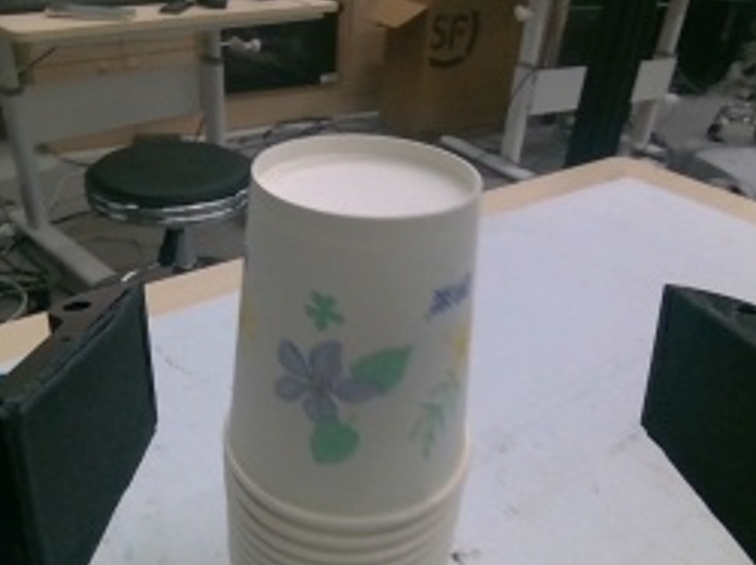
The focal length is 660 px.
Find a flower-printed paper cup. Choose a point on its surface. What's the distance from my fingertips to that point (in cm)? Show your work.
Where the fingertips would meet: at (397, 356), depth ≈ 11.4 cm
Flower-printed paper cup: at (349, 400), depth ≈ 14.9 cm
Forward = object depth − fingertip depth = 14.9 − 11.4 = 3.5 cm
Right of the fingertips ≈ -0.8 cm
Down from the fingertips ≈ 1.2 cm
Distance = √(forward² + right² + down²) = √(3.5² + (-0.8)² + 1.2²) = 3.8 cm
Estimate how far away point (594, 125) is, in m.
1.439
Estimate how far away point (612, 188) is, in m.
0.663
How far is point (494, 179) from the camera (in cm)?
236.0
